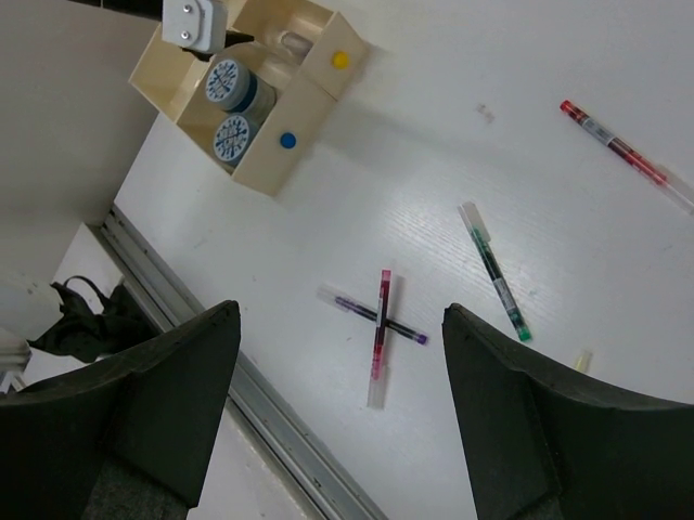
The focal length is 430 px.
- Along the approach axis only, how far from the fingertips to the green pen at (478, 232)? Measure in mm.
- 202 mm forward.
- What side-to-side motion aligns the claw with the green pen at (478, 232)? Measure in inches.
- Estimate: 4.8 in to the right.
